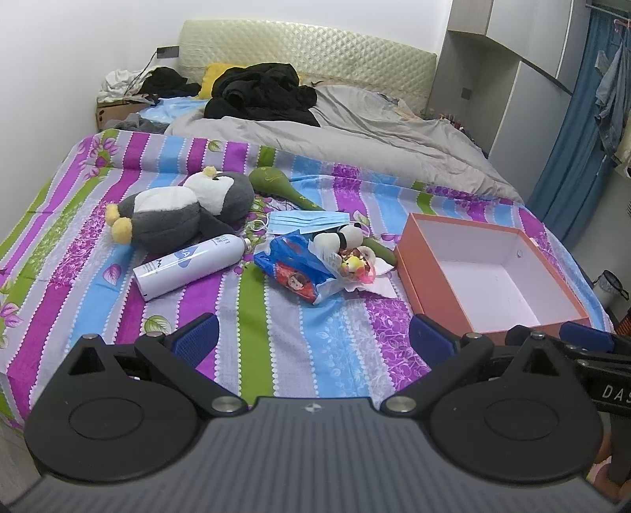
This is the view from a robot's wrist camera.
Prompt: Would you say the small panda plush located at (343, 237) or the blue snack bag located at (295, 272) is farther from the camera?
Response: the small panda plush

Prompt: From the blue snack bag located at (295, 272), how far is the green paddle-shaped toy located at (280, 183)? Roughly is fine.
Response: 33 centimeters

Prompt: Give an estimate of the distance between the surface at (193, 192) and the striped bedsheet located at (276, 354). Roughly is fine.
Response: 37 centimeters

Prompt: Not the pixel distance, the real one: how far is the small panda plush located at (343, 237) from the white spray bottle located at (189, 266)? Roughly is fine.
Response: 30 centimeters

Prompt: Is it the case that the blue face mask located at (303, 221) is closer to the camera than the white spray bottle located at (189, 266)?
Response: no

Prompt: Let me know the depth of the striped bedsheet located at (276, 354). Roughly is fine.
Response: 42 centimeters

